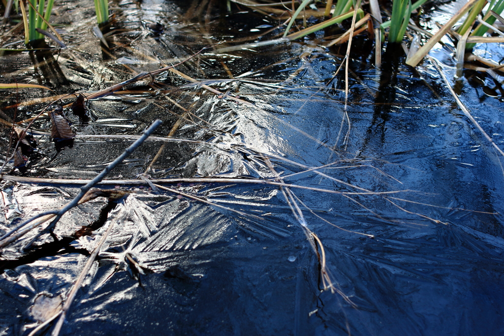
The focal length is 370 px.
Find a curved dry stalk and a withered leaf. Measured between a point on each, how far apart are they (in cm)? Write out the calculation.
Curved dry stalk: pixel (206, 202), depth ≈ 52.8 cm
Withered leaf: pixel (103, 194), depth ≈ 52.7 cm
Gap in the image plane ≈ 14.9 cm
Depth gap = 52.8 − 52.7 = 0.1 cm
Straight-line distance = √(gap in the image plane² + depth gap²) = √(14.9² + 0.1²) = 14.9 cm
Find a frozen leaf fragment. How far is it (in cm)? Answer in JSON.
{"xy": [46, 307], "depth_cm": 41.4}
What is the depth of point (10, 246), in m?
0.465
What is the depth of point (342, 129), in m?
0.672
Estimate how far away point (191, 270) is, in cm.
45.4
